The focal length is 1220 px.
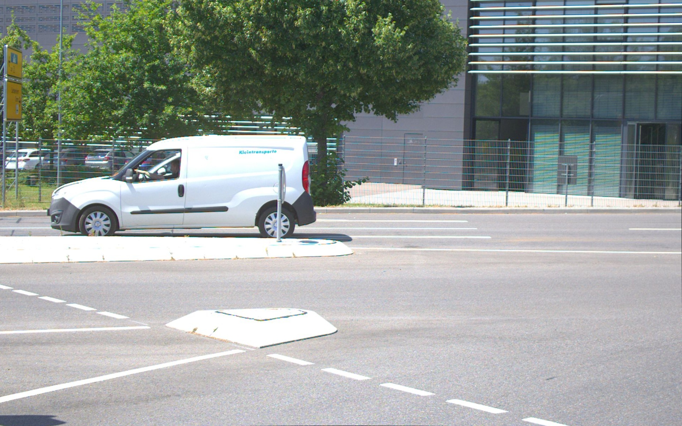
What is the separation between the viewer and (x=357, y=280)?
15.9 m

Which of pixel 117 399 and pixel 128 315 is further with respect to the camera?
pixel 128 315

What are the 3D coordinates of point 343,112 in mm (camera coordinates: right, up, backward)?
(128, 2605, -33064)

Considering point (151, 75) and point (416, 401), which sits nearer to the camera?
point (416, 401)

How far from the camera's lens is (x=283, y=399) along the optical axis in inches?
336

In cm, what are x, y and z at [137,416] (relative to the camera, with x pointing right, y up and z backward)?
(-130, -133, -783)

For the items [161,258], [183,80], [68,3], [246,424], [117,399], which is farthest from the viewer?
[68,3]

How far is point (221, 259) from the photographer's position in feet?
59.9

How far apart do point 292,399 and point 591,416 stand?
2051 millimetres

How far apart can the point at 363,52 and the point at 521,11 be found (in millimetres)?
27150

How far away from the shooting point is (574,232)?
932 inches

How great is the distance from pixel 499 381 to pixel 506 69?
46.4 metres

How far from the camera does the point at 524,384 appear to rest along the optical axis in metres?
9.26

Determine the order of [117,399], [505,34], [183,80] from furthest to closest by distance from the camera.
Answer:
[505,34]
[183,80]
[117,399]

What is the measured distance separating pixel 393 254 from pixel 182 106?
66.8ft

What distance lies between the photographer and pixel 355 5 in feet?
94.1

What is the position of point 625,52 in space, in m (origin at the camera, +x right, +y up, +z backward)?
(12.27, 6.65, -52.05)

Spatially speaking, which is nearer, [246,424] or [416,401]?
[246,424]

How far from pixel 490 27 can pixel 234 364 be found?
46.3m

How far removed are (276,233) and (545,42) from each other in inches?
1388

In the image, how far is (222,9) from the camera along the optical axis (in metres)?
29.0

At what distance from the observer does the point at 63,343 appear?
418 inches

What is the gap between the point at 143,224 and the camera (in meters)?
21.1
